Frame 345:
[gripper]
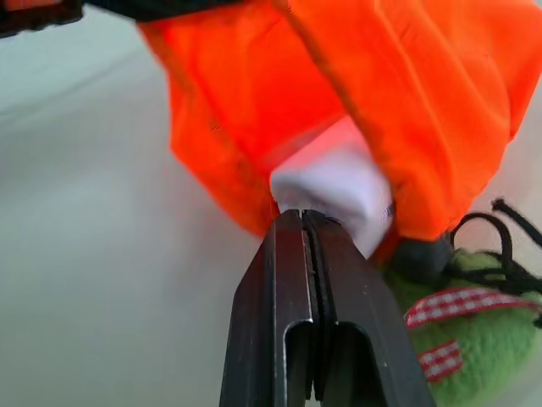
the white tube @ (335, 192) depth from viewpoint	0.081 metres
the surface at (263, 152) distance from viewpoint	0.108 metres
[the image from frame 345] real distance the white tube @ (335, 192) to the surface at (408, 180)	0.020 metres
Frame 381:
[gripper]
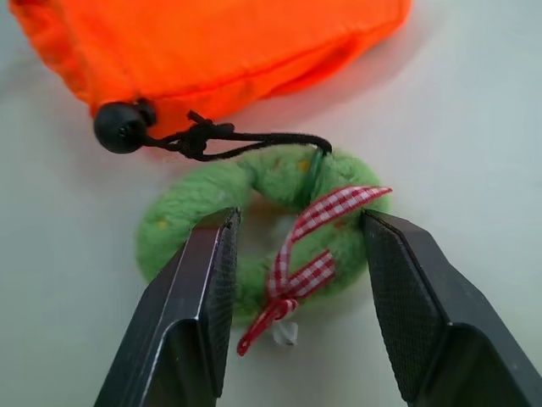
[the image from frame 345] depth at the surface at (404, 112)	0.083 metres
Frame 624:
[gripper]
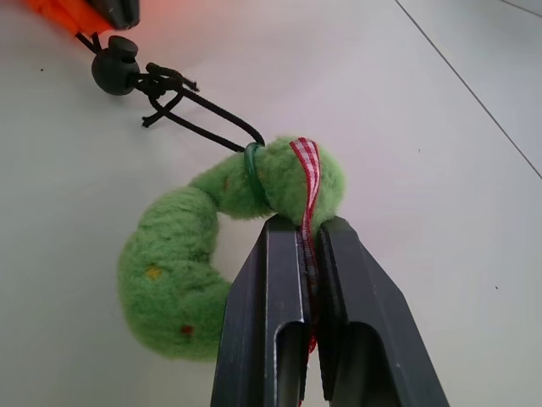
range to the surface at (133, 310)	0.082 metres
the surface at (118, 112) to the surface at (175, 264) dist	0.088 metres
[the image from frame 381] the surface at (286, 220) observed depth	0.123 metres
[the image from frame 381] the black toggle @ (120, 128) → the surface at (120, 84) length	0.020 metres
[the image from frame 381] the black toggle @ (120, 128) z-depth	0.104 metres
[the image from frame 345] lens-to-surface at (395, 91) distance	0.083 metres
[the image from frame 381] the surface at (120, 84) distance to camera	0.113 metres
